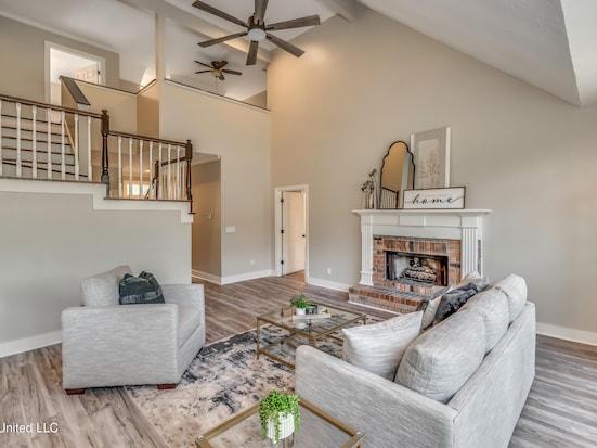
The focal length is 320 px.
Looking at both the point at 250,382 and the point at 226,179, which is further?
the point at 226,179

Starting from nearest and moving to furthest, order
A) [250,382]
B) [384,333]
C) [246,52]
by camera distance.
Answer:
[384,333], [250,382], [246,52]

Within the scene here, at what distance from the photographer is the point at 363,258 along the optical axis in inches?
214

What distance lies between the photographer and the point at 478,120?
13.8ft

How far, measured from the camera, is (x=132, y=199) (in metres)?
4.30

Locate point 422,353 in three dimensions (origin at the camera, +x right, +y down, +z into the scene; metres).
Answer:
(0.54, 0.56, 1.36)

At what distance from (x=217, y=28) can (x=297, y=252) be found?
4.96 meters

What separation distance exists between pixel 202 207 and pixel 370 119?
3973 millimetres

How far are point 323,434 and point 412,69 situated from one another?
200 inches

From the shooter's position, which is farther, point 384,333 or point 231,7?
point 231,7

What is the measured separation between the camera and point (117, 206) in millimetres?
4185

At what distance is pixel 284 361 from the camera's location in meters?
3.03

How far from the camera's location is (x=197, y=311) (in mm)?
3223

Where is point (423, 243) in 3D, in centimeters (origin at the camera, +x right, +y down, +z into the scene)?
(191, 30, 478)

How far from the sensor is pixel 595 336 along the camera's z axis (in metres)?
3.39

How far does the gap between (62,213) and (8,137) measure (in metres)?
1.82

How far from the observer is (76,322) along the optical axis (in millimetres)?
2535

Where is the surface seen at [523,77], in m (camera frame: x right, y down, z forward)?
(2.62, -1.70, 3.57)

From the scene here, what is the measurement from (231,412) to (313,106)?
5.52 metres

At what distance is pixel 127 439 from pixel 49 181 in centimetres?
292

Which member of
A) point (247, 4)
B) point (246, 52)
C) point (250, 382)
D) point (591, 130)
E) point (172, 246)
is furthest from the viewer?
point (246, 52)

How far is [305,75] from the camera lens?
6.53m

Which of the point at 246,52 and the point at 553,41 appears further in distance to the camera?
the point at 246,52
